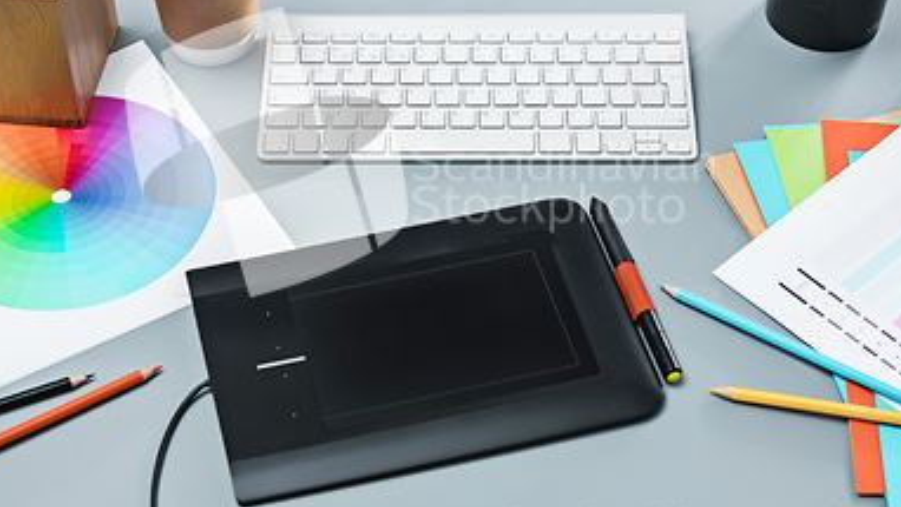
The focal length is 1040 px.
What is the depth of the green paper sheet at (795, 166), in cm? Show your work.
Edge pixels: (768, 127), (794, 207)
Real span ≈ 6.2 cm
Span in the image = √((794 − 768)² + (207 − 127)²) = 84 px
Distance from the camera = focal length × real span ÷ span in the image = 1040 × 6.2 ÷ 84 = 76.8 cm
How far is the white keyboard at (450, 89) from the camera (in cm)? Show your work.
Edge pixels: (262, 86), (692, 86)
Real span ≈ 33.9 cm
Span in the image = 692 − 262 = 430 px
Distance from the camera = focal length × real span ÷ span in the image = 1040 × 33.9 ÷ 430 = 82.0 cm
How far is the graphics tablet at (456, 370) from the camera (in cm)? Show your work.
Edge pixels: (211, 391), (626, 301)
Real span ≈ 27.2 cm
Span in the image = √((626 − 211)² + (391 − 301)²) = 425 px
Distance from the camera = focal length × real span ÷ span in the image = 1040 × 27.2 ÷ 425 = 66.6 cm
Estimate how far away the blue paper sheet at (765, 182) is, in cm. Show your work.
Edge pixels: (750, 141), (781, 217)
Real span ≈ 6.1 cm
Span in the image = √((781 − 750)² + (217 − 141)²) = 82 px
Distance from the camera = focal length × real span ÷ span in the image = 1040 × 6.1 ÷ 82 = 77.4 cm
